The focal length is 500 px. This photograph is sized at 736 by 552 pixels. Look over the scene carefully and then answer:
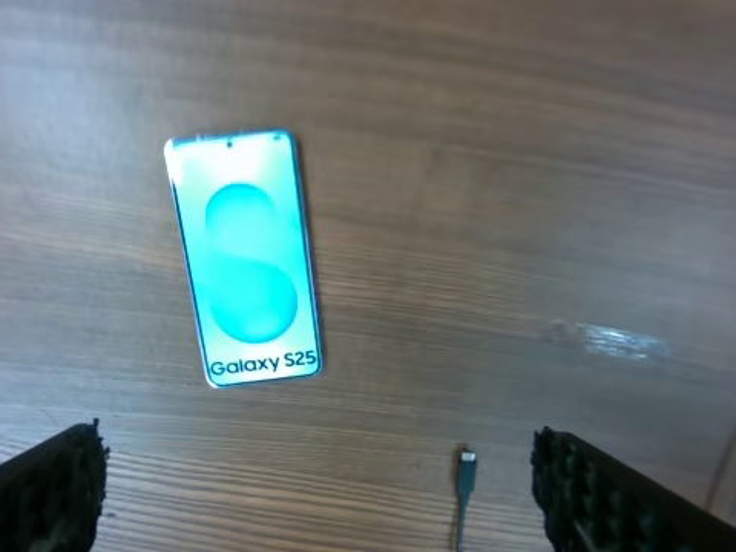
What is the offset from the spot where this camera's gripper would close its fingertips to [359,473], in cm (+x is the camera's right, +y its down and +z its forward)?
(0.2, 9.8, 23.8)

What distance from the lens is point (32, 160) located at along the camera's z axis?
258 mm

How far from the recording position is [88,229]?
0.888 feet

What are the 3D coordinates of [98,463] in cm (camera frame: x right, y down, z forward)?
(-5.2, 3.6, 9.1)

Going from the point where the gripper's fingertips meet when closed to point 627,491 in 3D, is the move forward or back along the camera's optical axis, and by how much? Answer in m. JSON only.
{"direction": "back", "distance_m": 0.021}

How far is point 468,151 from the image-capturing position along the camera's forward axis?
294mm

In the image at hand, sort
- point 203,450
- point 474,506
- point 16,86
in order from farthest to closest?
point 474,506, point 203,450, point 16,86

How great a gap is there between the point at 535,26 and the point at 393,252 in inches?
5.84

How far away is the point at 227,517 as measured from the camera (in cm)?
32.7

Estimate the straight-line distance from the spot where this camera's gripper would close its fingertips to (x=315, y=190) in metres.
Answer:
0.21

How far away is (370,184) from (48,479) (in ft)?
0.78

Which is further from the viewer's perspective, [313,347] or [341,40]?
[313,347]

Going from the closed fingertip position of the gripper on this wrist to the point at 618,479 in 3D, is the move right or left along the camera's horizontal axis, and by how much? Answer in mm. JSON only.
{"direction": "right", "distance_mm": 46}

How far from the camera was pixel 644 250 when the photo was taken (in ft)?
1.07

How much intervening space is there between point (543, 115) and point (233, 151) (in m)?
0.18

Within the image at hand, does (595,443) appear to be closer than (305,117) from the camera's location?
No

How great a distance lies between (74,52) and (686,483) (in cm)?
48.4

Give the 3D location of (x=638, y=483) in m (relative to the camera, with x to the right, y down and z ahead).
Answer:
(0.039, 0.030, 0.074)

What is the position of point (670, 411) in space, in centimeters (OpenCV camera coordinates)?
(20.7, 9.3, 35.7)

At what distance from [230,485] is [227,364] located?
0.295ft

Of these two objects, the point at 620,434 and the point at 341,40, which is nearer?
the point at 341,40

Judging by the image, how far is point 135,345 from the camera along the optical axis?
0.952ft

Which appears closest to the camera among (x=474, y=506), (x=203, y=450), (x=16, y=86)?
(x=16, y=86)

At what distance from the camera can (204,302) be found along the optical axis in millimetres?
283

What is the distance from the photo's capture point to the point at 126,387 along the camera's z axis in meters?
0.29

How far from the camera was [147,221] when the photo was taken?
27.5 centimetres

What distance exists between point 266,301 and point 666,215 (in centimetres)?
25.2
